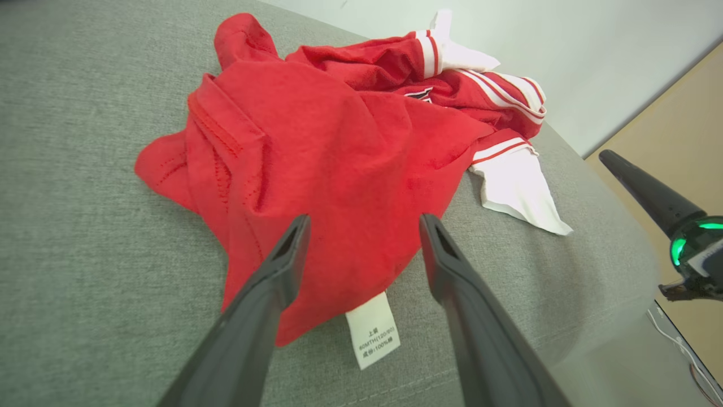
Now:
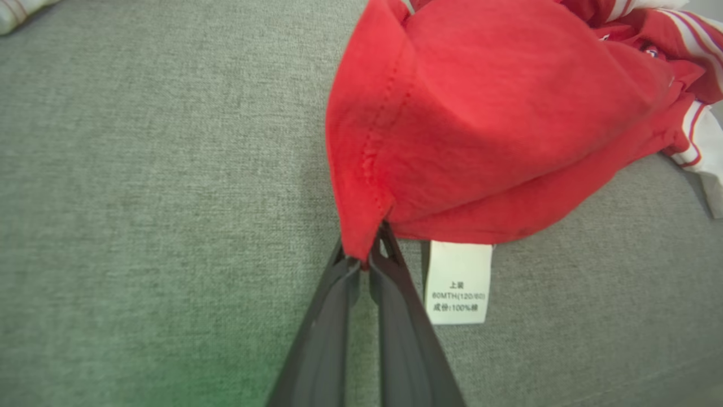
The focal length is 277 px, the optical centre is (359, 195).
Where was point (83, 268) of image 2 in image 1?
out of view
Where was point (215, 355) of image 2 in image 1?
out of view
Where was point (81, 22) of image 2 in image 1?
out of view
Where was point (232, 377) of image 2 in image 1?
out of view
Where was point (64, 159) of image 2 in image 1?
out of view
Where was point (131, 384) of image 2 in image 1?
out of view
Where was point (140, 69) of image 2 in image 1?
out of view
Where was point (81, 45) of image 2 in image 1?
out of view
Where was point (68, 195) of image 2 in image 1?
out of view
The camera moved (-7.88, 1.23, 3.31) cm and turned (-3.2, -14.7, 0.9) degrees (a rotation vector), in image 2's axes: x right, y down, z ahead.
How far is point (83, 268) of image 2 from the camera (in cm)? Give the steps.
In image 1: out of view, so can't triangulate
Estimated depth ≈ 8.1 cm
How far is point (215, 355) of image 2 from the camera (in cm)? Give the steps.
In image 1: out of view, so can't triangulate
Estimated depth ≈ 8.3 cm
